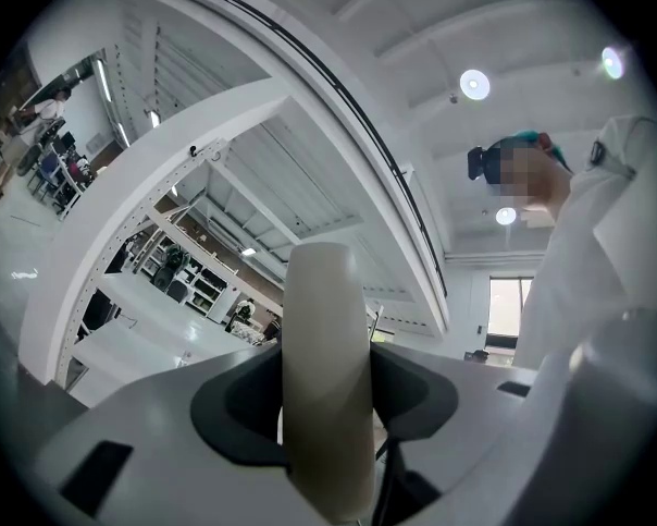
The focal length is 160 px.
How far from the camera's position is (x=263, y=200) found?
269.7 cm

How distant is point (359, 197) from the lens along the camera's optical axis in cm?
149.3

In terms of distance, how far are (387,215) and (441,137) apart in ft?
8.656

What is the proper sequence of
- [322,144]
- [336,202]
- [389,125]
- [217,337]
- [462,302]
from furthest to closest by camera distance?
1. [462,302]
2. [389,125]
3. [336,202]
4. [322,144]
5. [217,337]

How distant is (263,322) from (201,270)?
2924mm

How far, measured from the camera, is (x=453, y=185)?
3.114m

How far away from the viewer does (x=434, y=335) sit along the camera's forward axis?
3481 mm

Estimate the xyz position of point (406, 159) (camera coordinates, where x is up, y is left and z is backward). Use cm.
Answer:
(232.7, -176.1, -317.4)

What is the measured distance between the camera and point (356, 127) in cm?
121.6

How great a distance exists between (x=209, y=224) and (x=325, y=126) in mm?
5363

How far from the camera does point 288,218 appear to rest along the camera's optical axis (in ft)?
9.302

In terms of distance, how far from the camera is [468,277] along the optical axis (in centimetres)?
388.4

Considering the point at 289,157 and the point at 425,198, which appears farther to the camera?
the point at 425,198

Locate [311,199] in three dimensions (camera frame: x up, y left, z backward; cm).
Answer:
(88.6, 23.3, -221.2)

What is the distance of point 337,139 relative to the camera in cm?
118.8

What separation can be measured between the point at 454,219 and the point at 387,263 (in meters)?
2.944

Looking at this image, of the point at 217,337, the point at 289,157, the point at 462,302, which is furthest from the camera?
the point at 462,302

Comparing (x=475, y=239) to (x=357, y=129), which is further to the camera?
(x=475, y=239)

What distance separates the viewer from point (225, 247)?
5.084 meters

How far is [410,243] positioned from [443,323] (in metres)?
2.605

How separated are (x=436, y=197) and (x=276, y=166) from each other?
3.780 metres

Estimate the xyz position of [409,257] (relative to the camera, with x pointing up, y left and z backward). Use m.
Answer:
(0.069, -1.009, -1.936)

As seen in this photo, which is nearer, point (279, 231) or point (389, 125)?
point (279, 231)
